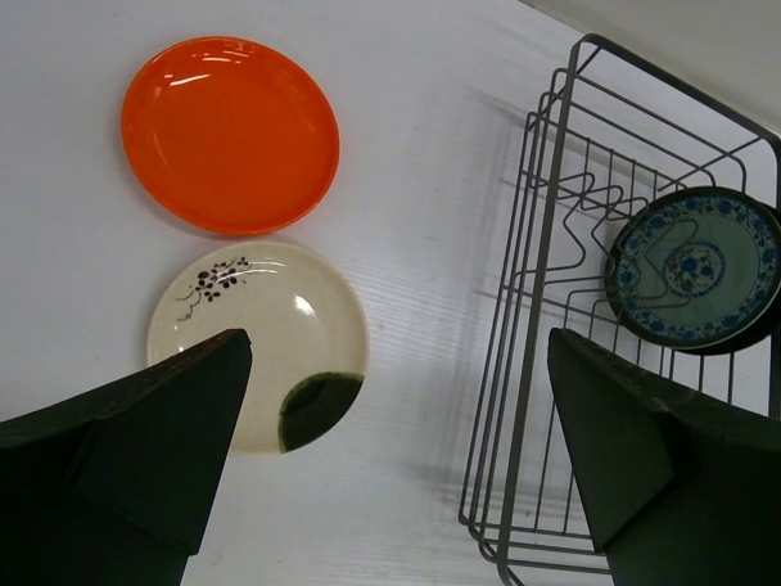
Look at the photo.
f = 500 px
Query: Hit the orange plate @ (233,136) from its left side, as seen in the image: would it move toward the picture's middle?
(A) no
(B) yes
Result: B
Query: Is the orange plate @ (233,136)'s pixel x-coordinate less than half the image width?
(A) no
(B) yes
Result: B
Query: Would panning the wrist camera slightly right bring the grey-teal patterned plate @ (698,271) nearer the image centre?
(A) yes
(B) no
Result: A
